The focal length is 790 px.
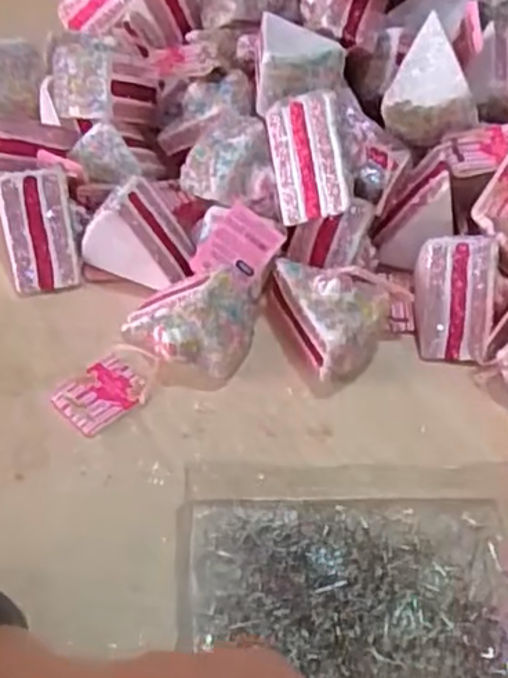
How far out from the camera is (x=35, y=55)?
75.3cm

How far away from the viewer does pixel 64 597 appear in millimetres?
466

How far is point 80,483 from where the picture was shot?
51.4 centimetres

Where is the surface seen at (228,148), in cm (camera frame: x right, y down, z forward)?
(-2.0, -14.4, 62.1)

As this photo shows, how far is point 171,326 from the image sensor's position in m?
0.56

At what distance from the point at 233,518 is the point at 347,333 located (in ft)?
0.50

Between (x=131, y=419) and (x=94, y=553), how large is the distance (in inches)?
4.12

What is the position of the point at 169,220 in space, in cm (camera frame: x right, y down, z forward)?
(-6.8, -9.3, 63.5)

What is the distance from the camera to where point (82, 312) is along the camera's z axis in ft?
2.03

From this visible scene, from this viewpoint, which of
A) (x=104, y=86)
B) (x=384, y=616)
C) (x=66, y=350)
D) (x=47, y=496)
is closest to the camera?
(x=384, y=616)

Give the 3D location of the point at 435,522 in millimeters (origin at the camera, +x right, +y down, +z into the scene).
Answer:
(118, 120, 511)

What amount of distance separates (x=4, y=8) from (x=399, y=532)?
0.91 m

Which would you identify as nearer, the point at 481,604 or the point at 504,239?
the point at 481,604

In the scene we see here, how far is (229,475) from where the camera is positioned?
512mm

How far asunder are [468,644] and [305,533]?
115 mm

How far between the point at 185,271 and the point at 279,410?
0.14m

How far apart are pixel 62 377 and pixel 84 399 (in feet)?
0.09

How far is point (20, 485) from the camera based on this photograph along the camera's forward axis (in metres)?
0.51

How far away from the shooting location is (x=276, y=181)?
24.31 inches

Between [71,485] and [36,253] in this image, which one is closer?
[71,485]

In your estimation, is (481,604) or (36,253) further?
(36,253)

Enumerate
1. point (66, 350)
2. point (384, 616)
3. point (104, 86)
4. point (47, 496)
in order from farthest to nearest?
point (104, 86) → point (66, 350) → point (47, 496) → point (384, 616)

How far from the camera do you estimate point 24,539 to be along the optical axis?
48.8 cm
